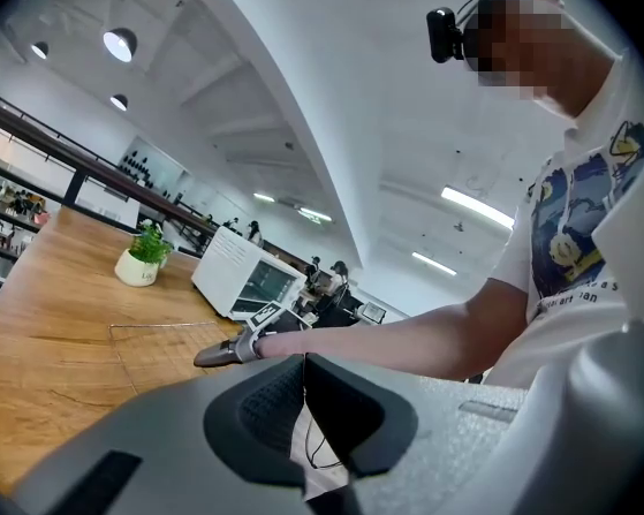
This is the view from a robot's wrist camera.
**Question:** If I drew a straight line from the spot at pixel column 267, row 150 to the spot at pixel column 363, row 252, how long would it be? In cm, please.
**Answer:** 374.2cm

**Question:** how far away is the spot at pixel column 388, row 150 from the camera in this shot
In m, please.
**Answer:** 2.703m

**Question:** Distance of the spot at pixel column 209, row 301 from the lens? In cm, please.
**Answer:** 52.7cm

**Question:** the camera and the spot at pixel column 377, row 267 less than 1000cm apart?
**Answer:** yep

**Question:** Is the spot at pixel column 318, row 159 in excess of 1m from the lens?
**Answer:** yep

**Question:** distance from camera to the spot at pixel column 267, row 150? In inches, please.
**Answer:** 150.2in

